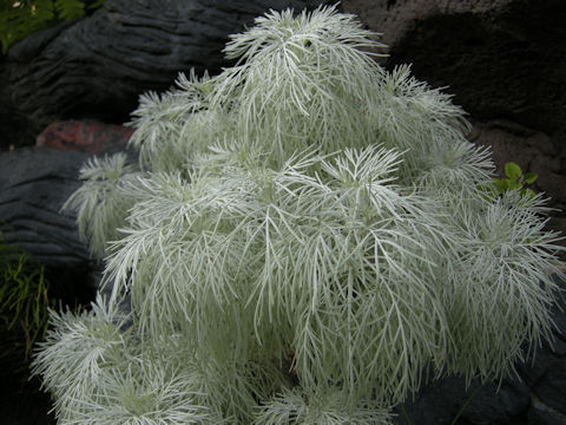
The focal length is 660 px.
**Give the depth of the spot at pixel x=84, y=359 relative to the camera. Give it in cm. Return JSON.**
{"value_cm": 65.5}

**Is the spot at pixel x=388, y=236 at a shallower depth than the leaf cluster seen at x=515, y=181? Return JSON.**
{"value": true}

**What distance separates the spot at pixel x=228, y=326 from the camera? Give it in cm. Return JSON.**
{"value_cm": 56.8}

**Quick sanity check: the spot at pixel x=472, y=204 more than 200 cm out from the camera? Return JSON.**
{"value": false}

